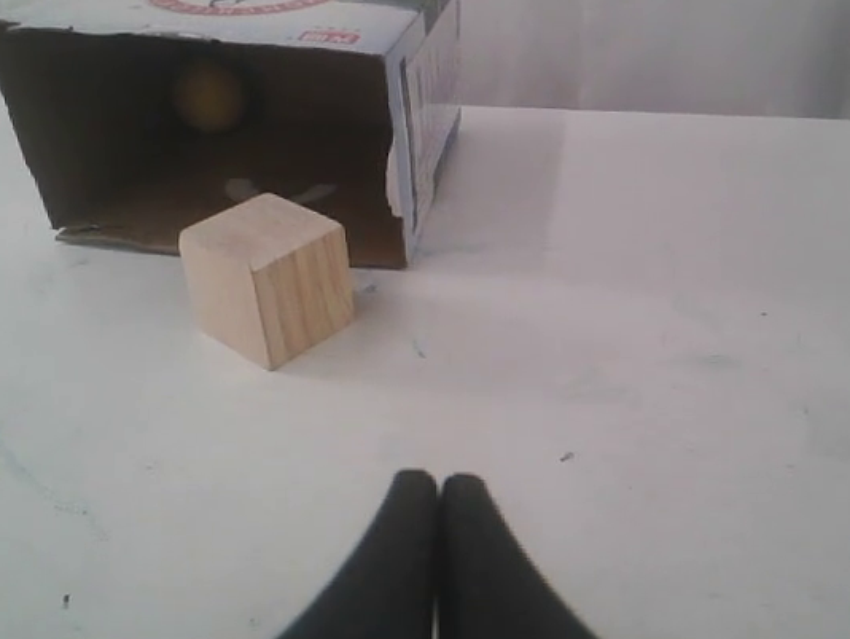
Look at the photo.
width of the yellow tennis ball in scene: 0.056 meters
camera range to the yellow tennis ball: 0.622 meters
